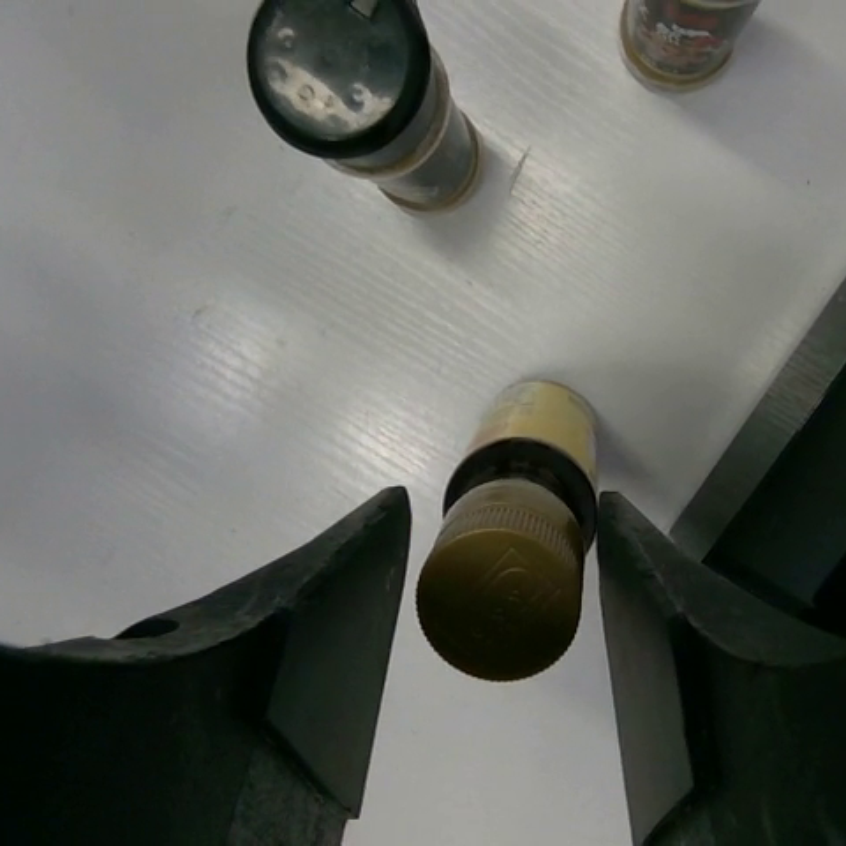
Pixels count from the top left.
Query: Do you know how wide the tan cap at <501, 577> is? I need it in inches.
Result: 1.2 in.
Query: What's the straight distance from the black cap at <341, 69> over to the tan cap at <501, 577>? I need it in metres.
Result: 0.110 m.
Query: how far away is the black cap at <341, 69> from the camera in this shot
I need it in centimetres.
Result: 14.6 cm.
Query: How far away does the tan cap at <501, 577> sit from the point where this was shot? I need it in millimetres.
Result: 130 mm.
